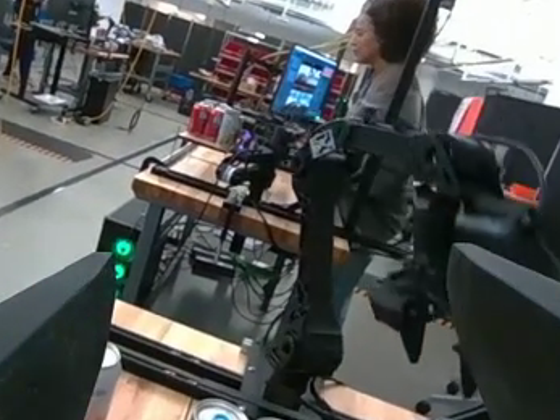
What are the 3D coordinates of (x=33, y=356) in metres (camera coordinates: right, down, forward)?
(-0.033, 0.019, 0.067)

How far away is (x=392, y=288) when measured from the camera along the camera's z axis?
59.7 centimetres

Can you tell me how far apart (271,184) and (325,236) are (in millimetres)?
1444

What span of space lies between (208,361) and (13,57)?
575.4 centimetres

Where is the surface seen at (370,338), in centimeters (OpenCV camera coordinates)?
(53.0, 76.7, 325.2)

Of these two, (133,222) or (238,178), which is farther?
(133,222)

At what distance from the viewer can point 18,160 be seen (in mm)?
4225

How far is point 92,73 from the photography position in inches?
225.17

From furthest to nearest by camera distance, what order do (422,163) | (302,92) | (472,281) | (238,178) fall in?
(302,92), (238,178), (422,163), (472,281)

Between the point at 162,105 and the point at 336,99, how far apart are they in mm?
3217

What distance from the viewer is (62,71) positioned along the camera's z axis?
5932 millimetres

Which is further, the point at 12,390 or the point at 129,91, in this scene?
the point at 129,91

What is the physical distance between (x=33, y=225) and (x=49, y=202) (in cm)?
46.4

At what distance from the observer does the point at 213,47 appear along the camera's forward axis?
19.355 feet

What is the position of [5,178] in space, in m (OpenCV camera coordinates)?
(-2.070, -0.235, 3.728)

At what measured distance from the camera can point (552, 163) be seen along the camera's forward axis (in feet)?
13.593

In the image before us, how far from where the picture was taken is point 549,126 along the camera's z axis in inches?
167.76

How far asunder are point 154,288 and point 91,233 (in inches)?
34.90

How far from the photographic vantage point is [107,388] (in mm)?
580

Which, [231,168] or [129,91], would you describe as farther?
[129,91]

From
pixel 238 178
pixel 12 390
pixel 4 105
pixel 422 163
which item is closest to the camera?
pixel 12 390

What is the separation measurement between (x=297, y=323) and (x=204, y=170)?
145.1 cm

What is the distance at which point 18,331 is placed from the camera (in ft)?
0.224
